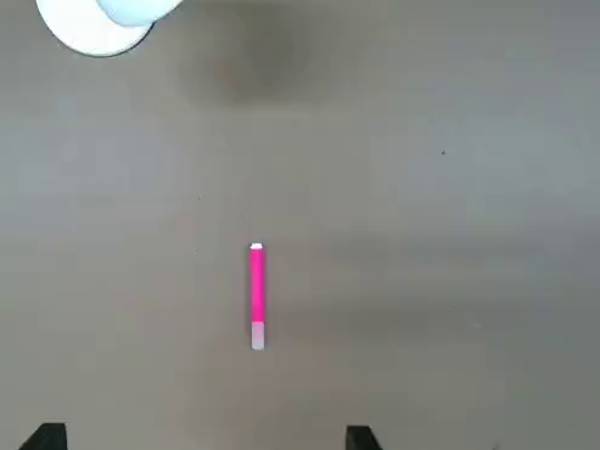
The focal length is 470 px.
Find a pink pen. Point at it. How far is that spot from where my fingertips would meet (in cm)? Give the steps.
Where the fingertips would meet: pixel (209, 432), depth ~ 15.6 cm
Pink pen: pixel (258, 294), depth ~ 58.4 cm
Ahead = object depth - fingertip depth = 58.4 - 15.6 = 42.8 cm
Right of the fingertips ~ 3.8 cm
Down from the fingertips ~ -3.1 cm
Total distance = sqrt(ahead**2 + right**2 + down**2) = sqrt(42.8**2 + 3.8**2 + (-3.1)**2) = 43.1 cm
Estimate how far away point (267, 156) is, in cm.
56.4
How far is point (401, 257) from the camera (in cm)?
58.5
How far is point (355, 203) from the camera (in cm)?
57.4
